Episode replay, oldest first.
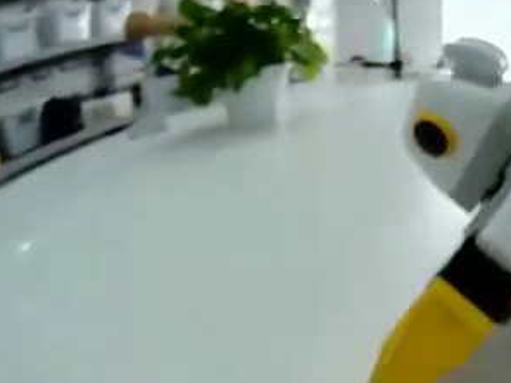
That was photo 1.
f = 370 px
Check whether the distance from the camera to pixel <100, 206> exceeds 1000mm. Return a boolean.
false

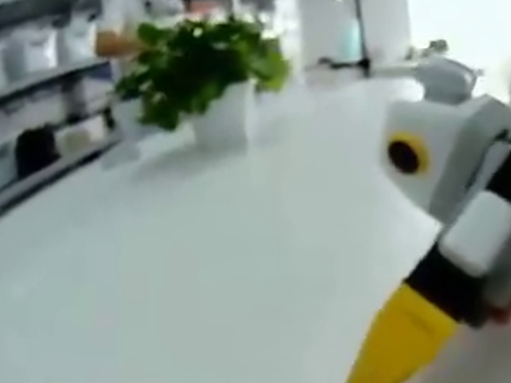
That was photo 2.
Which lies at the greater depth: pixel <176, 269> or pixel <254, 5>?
pixel <254, 5>

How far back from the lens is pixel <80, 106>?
2654mm

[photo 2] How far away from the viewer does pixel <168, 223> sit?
449mm

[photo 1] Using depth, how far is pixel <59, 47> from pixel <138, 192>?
1852mm

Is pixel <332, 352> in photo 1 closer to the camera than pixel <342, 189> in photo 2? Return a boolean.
true

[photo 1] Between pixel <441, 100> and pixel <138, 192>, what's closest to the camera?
pixel <441, 100>

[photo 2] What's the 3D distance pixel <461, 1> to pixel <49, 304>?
5404mm

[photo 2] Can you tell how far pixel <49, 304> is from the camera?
335mm

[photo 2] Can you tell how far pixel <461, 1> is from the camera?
3962mm

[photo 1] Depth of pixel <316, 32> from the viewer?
4172mm

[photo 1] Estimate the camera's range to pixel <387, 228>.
283mm

